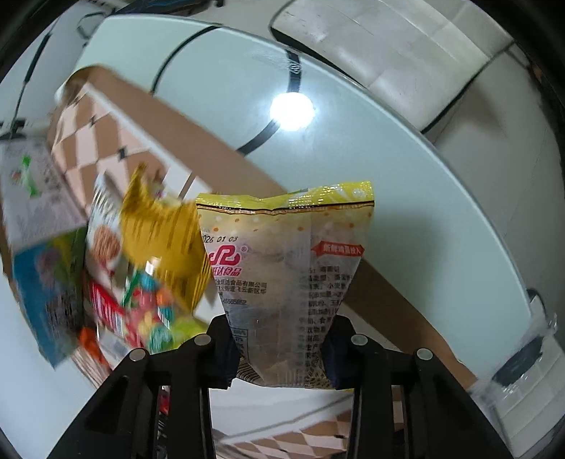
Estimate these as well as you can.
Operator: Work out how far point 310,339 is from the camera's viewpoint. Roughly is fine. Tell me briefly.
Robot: The depth is 8 cm.
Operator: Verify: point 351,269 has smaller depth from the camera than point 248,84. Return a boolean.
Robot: true
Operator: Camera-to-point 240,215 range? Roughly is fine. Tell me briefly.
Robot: 8 cm from the camera.
